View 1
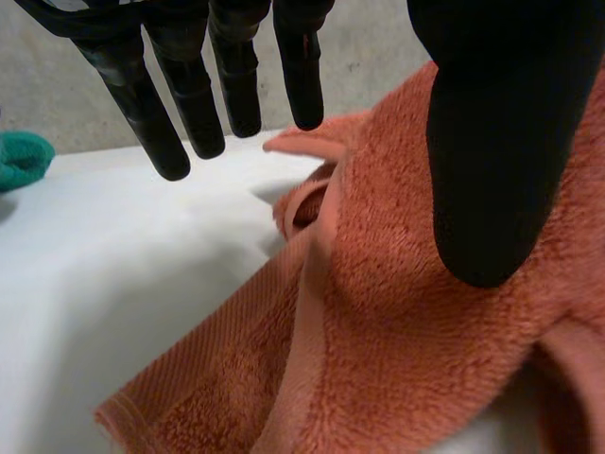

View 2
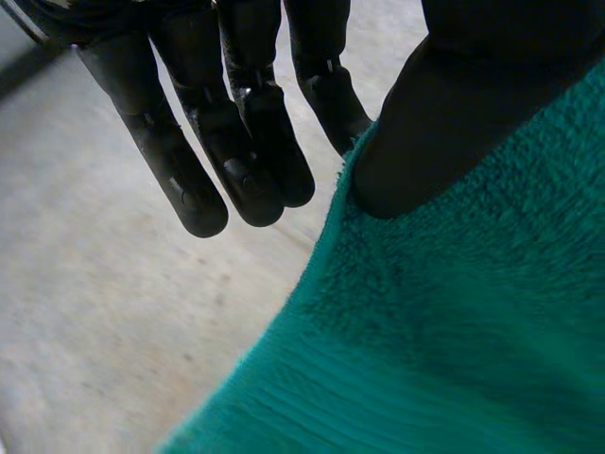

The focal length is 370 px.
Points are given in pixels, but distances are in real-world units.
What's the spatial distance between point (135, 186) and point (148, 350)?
Just about 372 millimeters.
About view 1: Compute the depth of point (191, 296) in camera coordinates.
Looks like 168 millimeters.
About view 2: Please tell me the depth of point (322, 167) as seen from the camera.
Depth: 736 millimeters.
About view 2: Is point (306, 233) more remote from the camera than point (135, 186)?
No
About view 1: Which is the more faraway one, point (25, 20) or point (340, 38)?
The farther one is point (340, 38).
